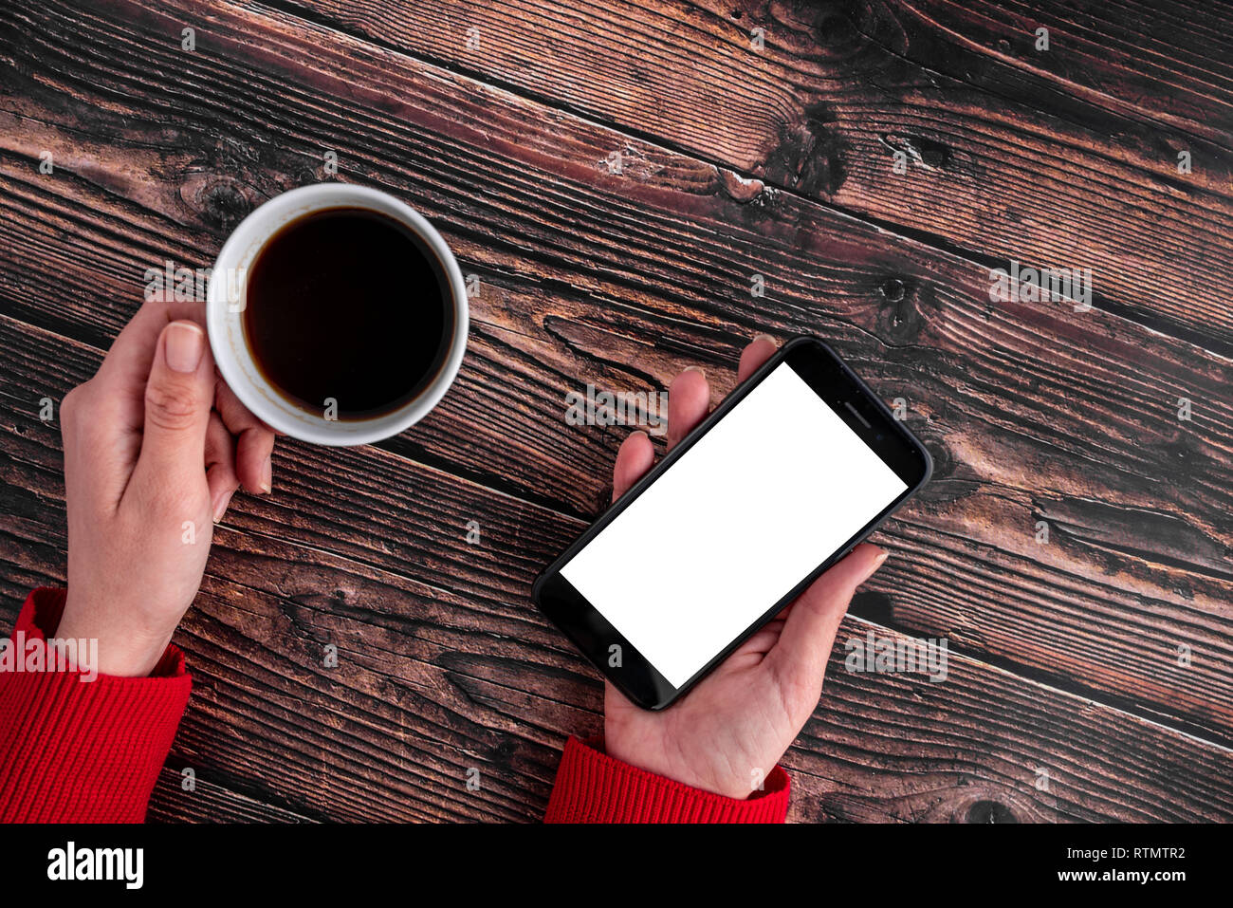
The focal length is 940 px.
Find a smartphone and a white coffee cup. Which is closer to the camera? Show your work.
Smartphone: pixel (731, 522), depth: about 36.0 cm
White coffee cup: pixel (235, 301), depth: about 29.4 cm
Comparison: 29.4 < 36.0
Closer: white coffee cup
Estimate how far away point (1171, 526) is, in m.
0.391
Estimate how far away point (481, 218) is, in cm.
37.2
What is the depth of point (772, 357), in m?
0.352
